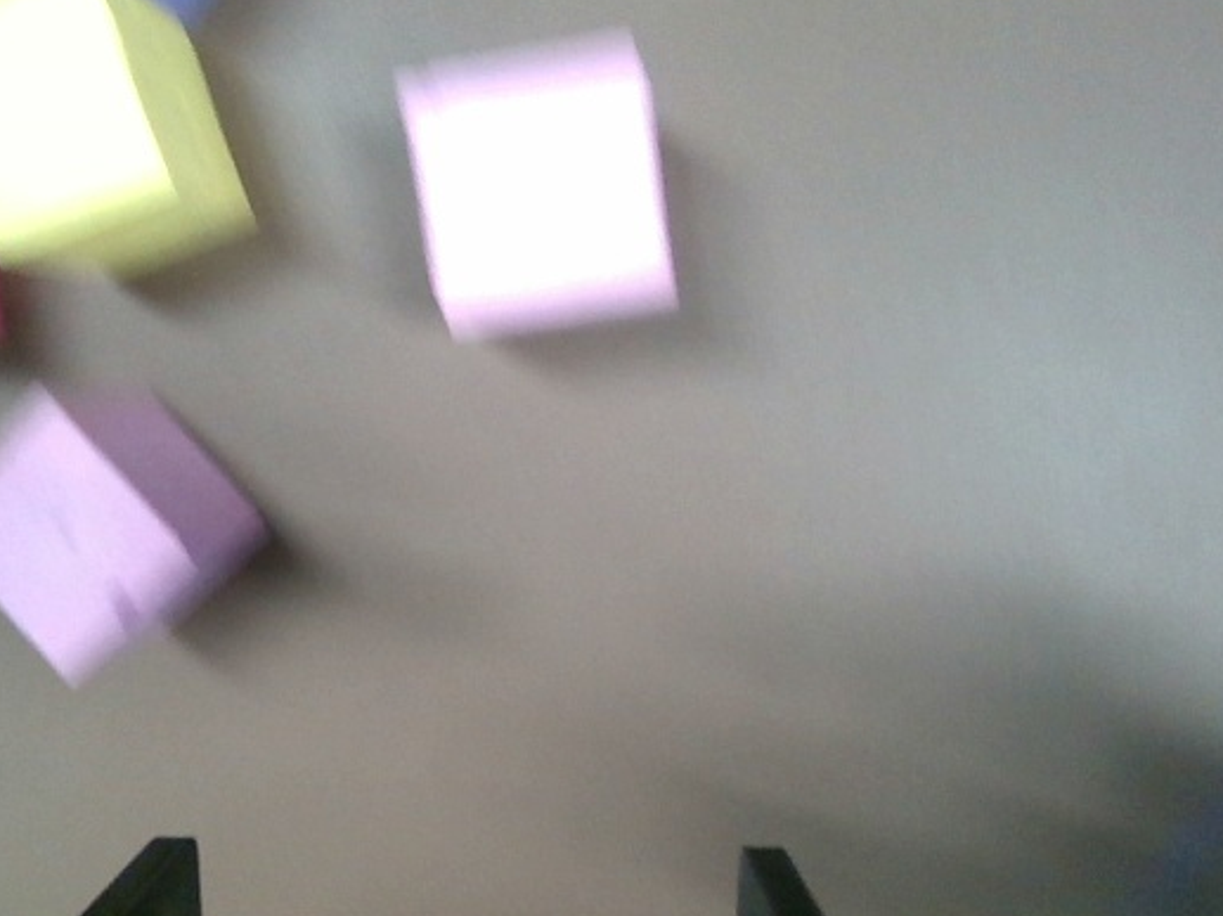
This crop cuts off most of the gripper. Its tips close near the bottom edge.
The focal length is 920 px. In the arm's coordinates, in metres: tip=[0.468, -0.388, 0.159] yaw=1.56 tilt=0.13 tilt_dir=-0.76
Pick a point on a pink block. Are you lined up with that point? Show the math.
Pink block: pixel (91, 529)
Going straight down, the gripper lands at: (539, 638)
Gap right in the picture ≈ -0.128 m
Gap up in the picture ≈ 0.050 m
Picture right, in the arm's axes = (cos(yaw), sin(yaw)) = (cos(1.56), sin(1.56)) = (0.011, 1.000)
Picture up, in the arm's axes = (-sin(yaw), cos(yaw)) = (-1.000, 0.011)
Move = gap right * picture right + gap up * picture up = -0.128 * (0.011, 1.000) + 0.050 * (-1.000, 0.011) = (-0.051, -0.127) m
Target = tip + move = (0.468, -0.388) + (-0.051, -0.127) = (0.417, -0.515) m
Distance to move = sqrt((-0.051)^2 + (-0.127)^2) = 0.137 m
Lined up (within 0.02 m)? 0.137 >= 0.02, so no
